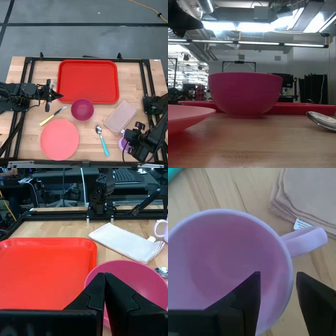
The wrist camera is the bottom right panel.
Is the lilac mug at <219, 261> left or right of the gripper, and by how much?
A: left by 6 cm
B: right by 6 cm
A
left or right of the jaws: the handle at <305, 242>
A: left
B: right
B
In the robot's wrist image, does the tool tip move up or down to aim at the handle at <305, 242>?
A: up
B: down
A
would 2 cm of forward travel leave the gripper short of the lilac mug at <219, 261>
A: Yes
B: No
A
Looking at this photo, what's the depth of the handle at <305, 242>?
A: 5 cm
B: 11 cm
B
